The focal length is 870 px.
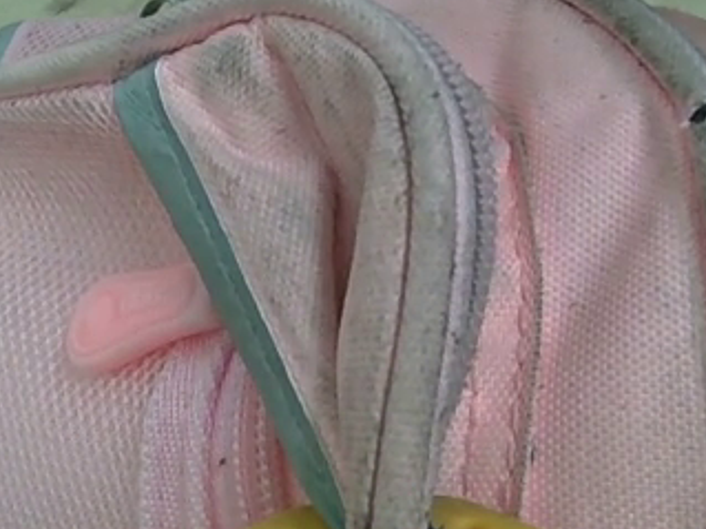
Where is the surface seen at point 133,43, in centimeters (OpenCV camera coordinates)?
(-2.9, -2.9, 11.4)

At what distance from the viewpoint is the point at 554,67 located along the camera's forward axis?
11.2 cm

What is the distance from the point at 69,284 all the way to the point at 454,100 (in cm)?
7.0

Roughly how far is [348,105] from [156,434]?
0.05 metres

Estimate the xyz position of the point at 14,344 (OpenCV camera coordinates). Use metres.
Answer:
(-0.050, 0.012, 0.128)

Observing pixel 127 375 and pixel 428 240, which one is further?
pixel 127 375

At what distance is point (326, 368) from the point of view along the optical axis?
88 millimetres

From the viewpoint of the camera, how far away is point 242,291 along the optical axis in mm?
93

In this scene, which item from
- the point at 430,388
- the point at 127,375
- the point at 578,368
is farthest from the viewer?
the point at 127,375

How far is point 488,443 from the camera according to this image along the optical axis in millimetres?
95

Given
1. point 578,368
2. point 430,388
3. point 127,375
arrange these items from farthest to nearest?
1. point 127,375
2. point 578,368
3. point 430,388

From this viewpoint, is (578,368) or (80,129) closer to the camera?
(578,368)

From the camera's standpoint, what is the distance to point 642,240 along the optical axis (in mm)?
97

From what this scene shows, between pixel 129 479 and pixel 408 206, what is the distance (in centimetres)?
6.0

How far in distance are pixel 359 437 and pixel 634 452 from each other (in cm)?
3.2

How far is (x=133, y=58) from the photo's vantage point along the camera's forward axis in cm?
11.4

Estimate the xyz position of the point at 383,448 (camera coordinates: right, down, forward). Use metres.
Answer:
(0.003, 0.016, 0.075)

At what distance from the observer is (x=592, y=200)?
0.10 m

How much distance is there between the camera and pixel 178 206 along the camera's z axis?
0.324ft

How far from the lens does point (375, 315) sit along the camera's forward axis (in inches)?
3.11

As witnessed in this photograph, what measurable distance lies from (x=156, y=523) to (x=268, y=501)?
1.7 cm

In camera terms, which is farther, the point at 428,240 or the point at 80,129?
the point at 80,129

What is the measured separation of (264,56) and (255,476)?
0.05 m
